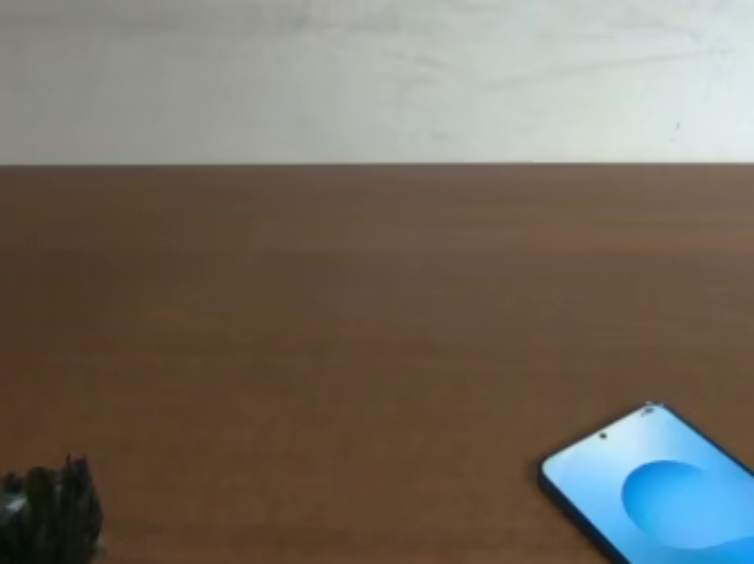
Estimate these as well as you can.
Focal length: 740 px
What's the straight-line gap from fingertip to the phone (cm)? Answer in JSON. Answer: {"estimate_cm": 23.5}
